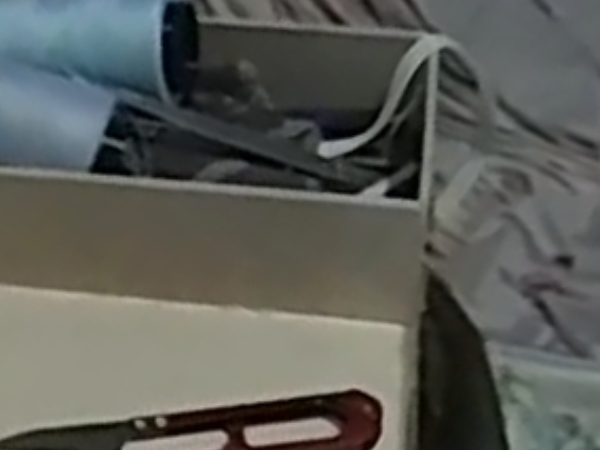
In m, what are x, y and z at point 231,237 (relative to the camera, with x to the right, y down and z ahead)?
(-0.023, 0.004, 0.518)

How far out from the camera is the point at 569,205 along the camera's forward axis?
78.34 inches

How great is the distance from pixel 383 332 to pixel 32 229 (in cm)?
12.6

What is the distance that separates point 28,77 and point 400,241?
139mm

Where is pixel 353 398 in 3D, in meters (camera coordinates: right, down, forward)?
(0.017, 0.055, 0.493)

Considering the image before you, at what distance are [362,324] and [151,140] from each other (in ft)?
0.331

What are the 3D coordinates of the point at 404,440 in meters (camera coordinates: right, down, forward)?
(0.033, 0.069, 0.494)

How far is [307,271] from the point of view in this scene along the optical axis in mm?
524

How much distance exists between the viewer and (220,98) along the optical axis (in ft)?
1.895

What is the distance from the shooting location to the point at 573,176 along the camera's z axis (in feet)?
6.727

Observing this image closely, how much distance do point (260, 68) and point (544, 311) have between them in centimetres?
129.5

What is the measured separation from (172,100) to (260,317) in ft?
0.287

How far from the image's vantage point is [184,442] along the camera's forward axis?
1.562ft

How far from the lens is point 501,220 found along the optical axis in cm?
190.2

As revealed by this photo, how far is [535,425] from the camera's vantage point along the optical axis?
992mm

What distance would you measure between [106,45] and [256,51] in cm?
7.1

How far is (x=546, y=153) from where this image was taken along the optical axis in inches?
81.14

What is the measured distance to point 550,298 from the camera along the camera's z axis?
1848 millimetres
